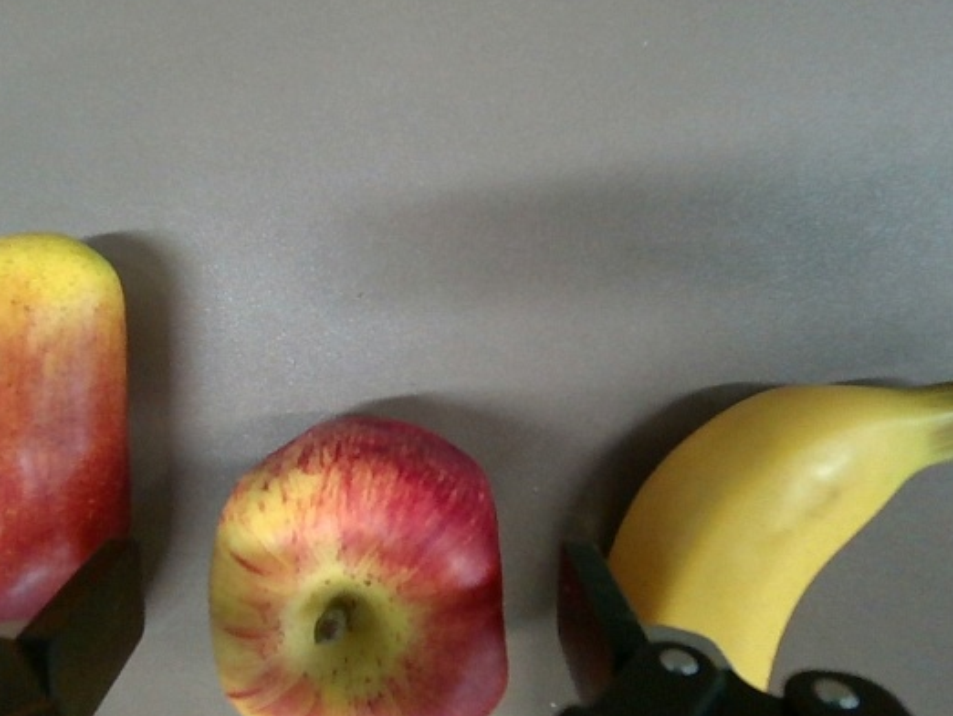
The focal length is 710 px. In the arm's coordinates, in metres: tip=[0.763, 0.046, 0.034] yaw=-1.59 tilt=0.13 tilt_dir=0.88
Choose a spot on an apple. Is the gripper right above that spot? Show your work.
Apple: pixel (356, 581)
Where the gripper would land: (350, 580)
Gap right in the picture ≈ 0.006 m
Gap up in the picture ≈ 0.009 m
Picture right, in the arm's axes = (cos(yaw), sin(yaw)) = (cos(-1.59), sin(-1.59)) = (-0.019, -1.000)
Picture up, in the arm's axes = (-sin(yaw), cos(yaw)) = (1.000, -0.019)
Move = gap right × picture right + gap up × picture up = 0.006 × (-0.019, -1.000) + 0.009 × (1.000, -0.019) = (0.009, -0.006) m
New position = tip + move = (0.763, 0.046) + (0.009, -0.006) = (0.772, 0.040) m
Length of the move = √(0.009² + (-0.006)²) = 0.011 m
Lined up (within 0.02 m)? 0.011 < 0.02, so yes
